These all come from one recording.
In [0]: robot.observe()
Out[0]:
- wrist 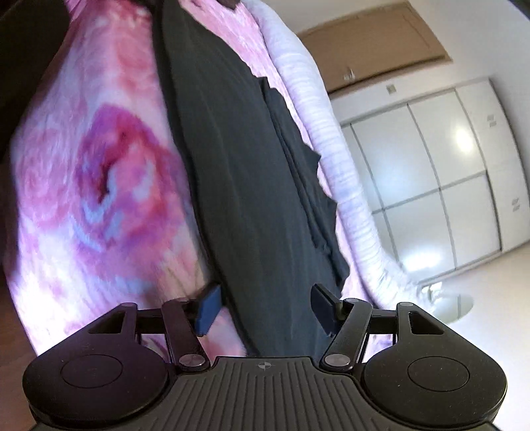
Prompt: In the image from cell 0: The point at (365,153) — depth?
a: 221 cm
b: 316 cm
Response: a

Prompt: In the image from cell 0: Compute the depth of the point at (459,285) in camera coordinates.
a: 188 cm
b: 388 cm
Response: a

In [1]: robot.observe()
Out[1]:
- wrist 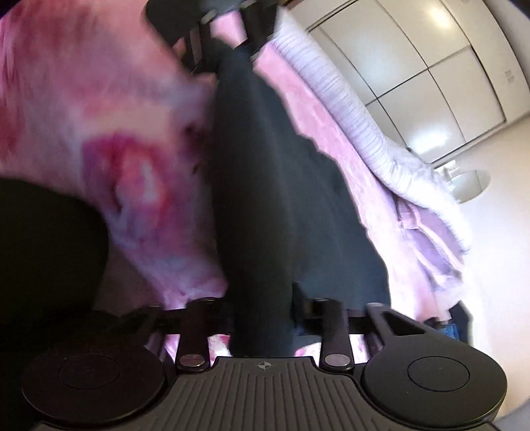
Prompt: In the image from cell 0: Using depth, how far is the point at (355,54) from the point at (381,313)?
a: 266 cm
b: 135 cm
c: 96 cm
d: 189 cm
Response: a

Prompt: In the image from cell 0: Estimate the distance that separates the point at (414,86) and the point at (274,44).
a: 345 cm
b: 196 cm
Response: b

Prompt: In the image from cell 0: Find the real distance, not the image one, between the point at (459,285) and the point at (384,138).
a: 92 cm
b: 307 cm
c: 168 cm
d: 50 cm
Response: c

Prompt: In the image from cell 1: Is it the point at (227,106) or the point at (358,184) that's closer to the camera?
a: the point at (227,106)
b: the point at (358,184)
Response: a

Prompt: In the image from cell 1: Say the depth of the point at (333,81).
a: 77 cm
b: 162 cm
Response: a

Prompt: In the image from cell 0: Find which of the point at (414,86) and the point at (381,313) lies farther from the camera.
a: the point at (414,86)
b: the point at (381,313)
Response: a

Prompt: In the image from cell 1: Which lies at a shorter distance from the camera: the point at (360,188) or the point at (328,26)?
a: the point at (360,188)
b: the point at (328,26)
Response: a

